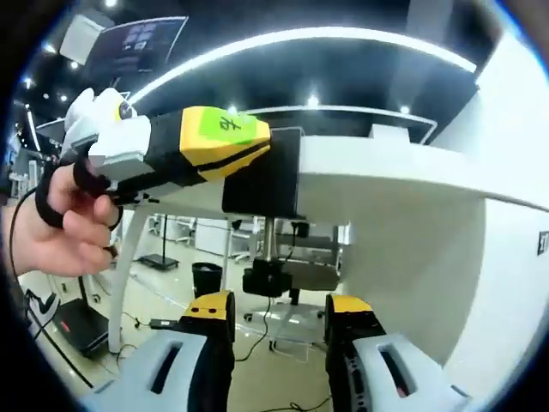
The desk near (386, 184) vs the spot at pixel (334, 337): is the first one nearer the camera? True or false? false
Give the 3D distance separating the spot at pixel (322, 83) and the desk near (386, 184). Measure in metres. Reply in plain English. They're about 3.05 meters apart.
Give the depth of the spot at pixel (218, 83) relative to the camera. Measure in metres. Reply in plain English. It's about 2.47 meters away.
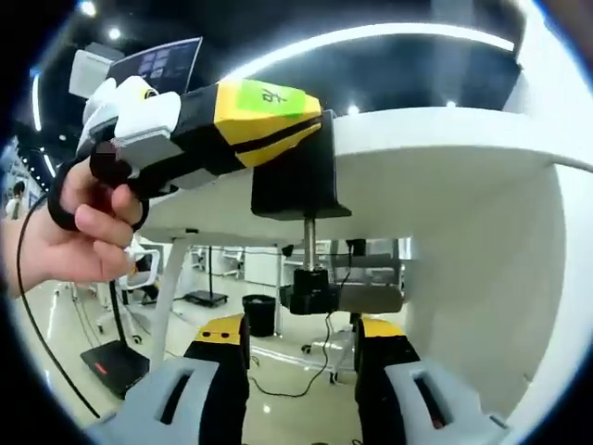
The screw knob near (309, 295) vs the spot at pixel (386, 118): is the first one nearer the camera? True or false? false
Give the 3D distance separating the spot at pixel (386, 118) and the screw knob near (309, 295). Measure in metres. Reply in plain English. They're about 0.10 meters apart.
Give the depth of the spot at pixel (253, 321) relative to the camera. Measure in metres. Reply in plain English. It's about 1.23 meters away.
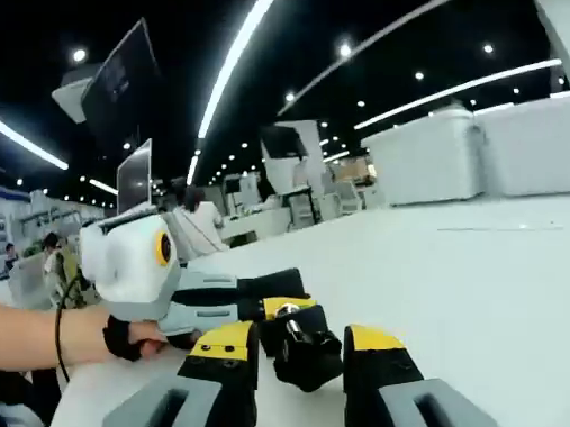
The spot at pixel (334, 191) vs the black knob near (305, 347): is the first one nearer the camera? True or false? false
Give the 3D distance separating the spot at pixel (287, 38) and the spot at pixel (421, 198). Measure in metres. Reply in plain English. They're about 2.84 meters apart.
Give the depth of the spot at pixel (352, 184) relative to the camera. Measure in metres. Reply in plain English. It's about 2.99 meters away.
